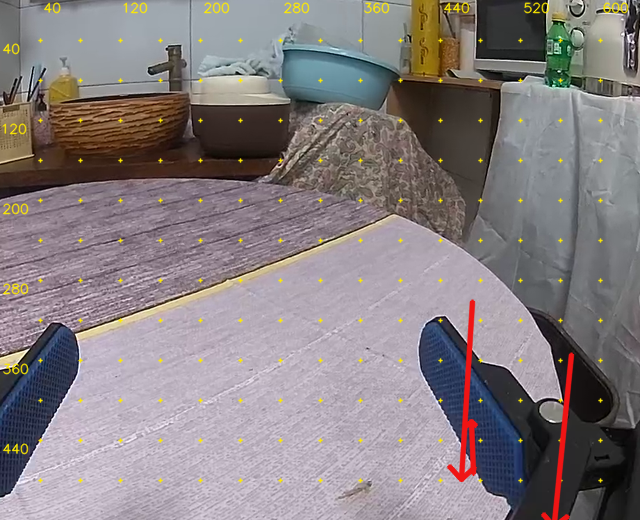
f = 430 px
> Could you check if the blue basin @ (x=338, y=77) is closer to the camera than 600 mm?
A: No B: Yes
A
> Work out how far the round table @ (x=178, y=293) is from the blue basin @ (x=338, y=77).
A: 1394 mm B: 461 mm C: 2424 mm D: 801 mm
D
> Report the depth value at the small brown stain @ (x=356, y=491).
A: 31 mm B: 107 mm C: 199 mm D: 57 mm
C
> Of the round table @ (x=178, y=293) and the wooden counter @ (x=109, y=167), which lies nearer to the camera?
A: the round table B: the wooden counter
A
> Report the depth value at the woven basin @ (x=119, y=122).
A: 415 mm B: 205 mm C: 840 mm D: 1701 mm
C
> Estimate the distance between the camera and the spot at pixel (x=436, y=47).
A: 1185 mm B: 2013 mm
A
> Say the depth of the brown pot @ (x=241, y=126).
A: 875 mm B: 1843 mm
A
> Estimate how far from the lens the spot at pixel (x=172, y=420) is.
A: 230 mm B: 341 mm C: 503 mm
A
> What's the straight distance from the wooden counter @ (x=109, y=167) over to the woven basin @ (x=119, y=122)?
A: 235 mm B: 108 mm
B
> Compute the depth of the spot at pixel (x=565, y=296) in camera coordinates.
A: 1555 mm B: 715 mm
B
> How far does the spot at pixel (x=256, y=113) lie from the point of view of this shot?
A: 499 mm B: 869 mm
B
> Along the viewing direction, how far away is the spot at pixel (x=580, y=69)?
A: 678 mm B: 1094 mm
A
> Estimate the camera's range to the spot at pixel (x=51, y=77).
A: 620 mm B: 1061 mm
B
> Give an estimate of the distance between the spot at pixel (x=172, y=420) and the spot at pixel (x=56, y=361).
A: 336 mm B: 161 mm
B
